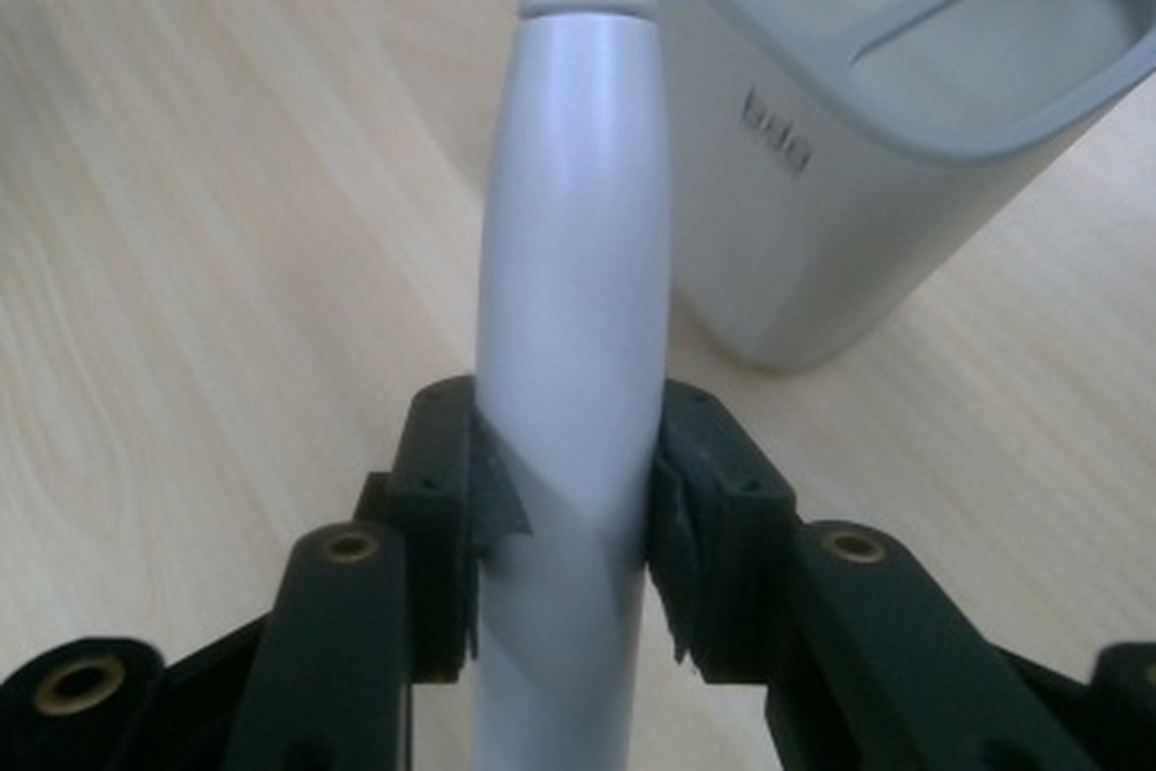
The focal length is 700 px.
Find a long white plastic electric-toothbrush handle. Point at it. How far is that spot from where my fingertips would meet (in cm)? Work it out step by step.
Where the fingertips would meet: at (548, 439), depth ~ 11.2 cm
Long white plastic electric-toothbrush handle: at (576, 203), depth ~ 8.2 cm
Forward = object depth - fingertip depth = 8.2 - 11.2 = -3.0 cm
Right of the fingertips ~ 0.1 cm
Down from the fingertips ~ -3.0 cm
Straight-line distance = sqrt(forward**2 + right**2 + down**2) = sqrt((-3.0)**2 + 0.1**2 + (-3.0)**2) = 4.2 cm
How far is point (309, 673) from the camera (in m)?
0.054
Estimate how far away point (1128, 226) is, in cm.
24.4
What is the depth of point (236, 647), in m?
0.068
